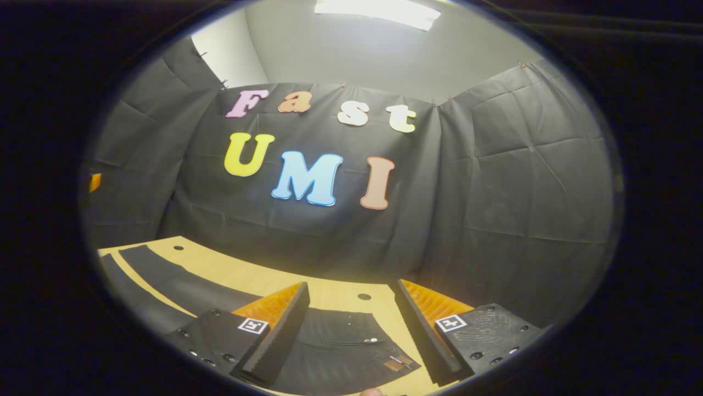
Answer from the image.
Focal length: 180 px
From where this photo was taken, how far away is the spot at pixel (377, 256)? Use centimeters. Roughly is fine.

91

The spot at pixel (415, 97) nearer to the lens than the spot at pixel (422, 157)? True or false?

false

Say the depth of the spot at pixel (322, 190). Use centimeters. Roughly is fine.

87

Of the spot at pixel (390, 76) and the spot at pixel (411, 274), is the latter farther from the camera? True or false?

false

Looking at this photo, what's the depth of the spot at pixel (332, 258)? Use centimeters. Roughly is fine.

86

